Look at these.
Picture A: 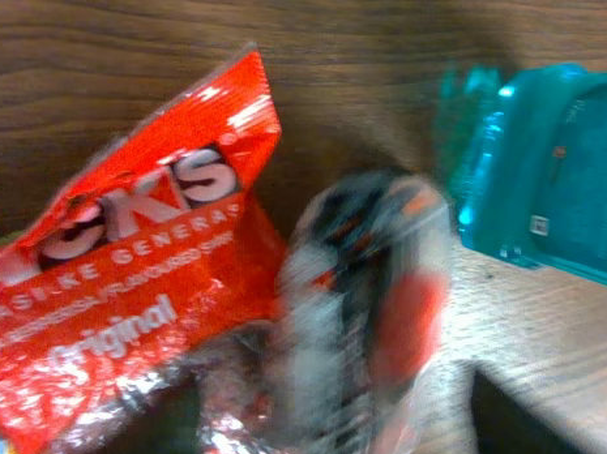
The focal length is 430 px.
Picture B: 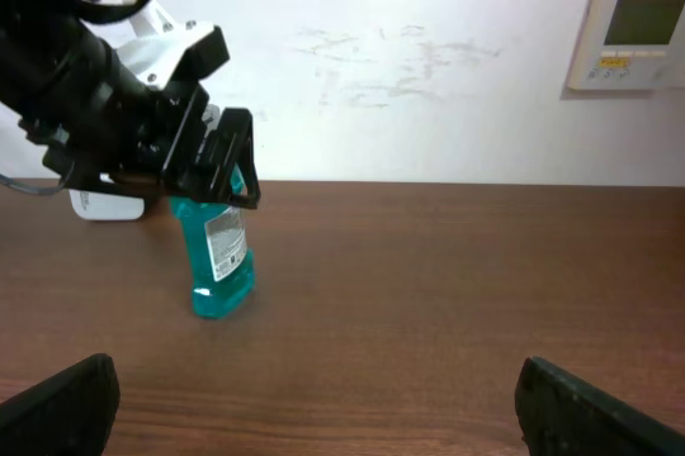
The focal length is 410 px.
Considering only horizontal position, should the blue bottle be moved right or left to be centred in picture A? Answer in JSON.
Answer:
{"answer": "left"}
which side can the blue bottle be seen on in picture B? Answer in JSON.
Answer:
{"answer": "left"}
